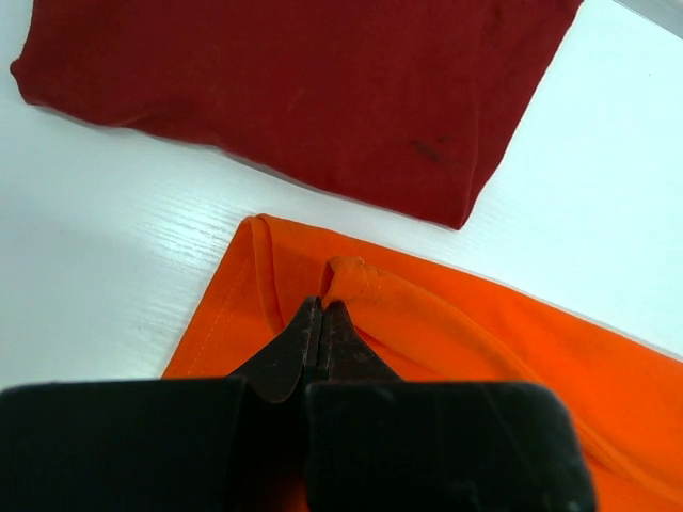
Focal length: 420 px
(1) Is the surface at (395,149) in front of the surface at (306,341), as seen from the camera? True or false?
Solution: false
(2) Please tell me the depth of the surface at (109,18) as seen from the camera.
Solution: around 20.0 cm
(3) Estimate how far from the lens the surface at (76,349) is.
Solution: around 21.3 cm
